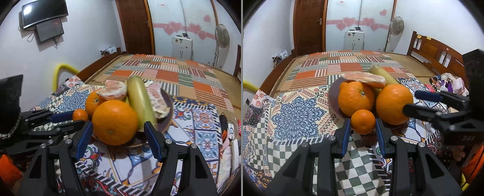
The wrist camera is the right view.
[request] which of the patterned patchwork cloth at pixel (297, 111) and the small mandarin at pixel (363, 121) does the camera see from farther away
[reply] the patterned patchwork cloth
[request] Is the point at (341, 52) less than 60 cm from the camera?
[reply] no
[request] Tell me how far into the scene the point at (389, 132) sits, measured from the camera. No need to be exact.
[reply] roughly 9 cm
